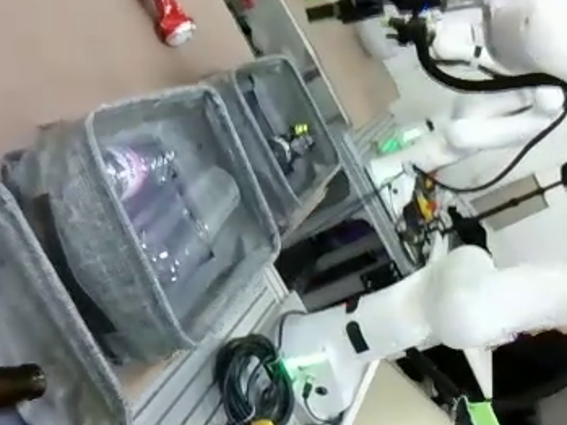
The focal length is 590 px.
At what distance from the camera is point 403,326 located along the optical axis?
3.054ft

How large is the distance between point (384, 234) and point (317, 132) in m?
1.059

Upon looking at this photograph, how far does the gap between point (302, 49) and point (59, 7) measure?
50.17 inches

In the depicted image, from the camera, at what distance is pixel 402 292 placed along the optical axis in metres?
0.951

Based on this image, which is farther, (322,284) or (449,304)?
(322,284)

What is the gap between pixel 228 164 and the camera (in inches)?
28.04

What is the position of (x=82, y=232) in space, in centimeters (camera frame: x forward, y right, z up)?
(44.7, -15.9, -1.4)

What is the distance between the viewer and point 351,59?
2.271m

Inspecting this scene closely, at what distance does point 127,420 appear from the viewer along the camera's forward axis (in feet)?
1.322

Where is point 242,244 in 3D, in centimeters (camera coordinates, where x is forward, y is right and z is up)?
(72.0, -5.0, -3.8)

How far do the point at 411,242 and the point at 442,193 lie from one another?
1.613 ft

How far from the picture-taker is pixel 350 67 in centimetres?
218.0

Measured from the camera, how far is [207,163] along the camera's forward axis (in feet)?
2.338

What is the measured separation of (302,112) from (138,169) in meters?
0.510

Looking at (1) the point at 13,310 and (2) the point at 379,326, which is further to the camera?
(2) the point at 379,326

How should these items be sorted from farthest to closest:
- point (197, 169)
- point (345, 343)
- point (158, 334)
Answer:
point (345, 343) → point (197, 169) → point (158, 334)

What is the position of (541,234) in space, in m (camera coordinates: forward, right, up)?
(3.388, 1.585, -0.108)

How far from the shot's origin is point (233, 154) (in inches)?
27.70

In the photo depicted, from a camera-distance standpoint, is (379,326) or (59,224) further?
(379,326)

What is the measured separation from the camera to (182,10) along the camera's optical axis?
0.860 meters

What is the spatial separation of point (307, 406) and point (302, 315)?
168mm

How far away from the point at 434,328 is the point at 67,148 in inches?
25.90

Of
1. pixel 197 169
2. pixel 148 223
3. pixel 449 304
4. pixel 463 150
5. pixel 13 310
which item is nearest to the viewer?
pixel 13 310
